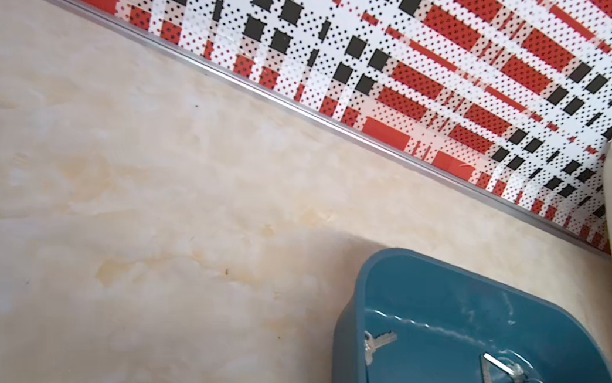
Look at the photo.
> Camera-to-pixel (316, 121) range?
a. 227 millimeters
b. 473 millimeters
b
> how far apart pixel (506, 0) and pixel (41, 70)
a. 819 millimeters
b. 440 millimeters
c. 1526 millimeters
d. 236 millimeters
b
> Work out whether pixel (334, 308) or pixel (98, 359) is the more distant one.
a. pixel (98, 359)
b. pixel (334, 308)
b
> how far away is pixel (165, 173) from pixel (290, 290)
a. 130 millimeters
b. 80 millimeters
a
